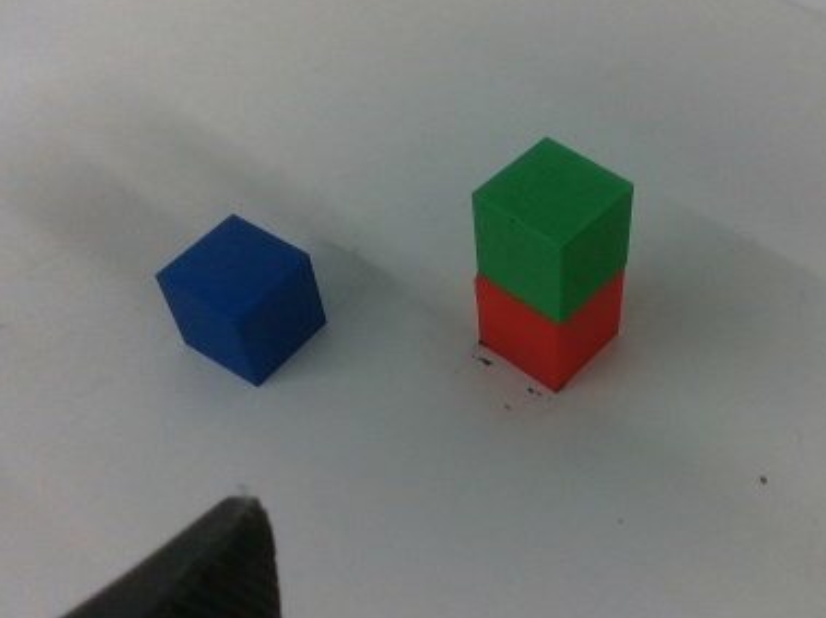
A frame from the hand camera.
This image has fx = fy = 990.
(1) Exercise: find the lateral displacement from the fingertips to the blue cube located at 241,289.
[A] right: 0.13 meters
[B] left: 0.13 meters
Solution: [B]
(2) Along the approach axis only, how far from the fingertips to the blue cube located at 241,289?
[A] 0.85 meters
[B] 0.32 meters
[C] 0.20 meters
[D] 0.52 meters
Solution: [B]
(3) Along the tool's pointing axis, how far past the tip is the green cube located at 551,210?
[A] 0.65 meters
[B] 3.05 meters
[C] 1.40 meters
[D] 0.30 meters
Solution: [D]
